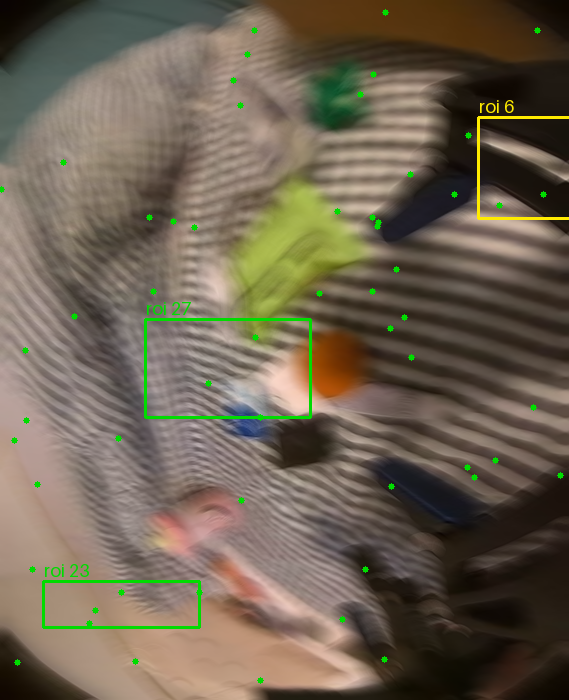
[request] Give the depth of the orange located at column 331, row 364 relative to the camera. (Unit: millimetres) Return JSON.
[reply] {"value_mm": 206}
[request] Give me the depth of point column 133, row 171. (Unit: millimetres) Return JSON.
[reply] {"value_mm": 248}
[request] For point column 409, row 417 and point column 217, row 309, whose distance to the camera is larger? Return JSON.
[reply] {"value": "point column 217, row 309"}
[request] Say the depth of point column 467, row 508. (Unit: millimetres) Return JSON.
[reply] {"value_mm": 61}
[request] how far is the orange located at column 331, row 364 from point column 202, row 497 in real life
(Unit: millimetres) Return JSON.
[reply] {"value_mm": 382}
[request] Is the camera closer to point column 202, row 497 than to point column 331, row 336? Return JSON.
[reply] {"value": false}
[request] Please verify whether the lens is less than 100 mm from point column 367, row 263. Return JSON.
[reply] {"value": false}
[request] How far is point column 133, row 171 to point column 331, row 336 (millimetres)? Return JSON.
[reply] {"value_mm": 326}
